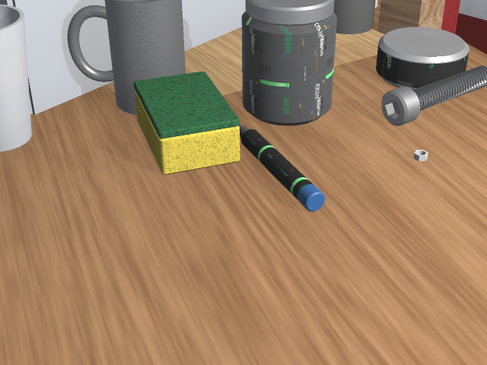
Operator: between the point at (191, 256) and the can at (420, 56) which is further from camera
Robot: The can at (420, 56)
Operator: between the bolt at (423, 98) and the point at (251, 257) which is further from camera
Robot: The bolt at (423, 98)
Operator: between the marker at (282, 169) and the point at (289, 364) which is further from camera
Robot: The marker at (282, 169)
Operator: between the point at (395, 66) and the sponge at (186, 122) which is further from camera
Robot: The point at (395, 66)
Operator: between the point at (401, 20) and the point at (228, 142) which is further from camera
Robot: The point at (401, 20)
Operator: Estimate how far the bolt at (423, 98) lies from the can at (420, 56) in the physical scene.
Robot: About 5.9 cm
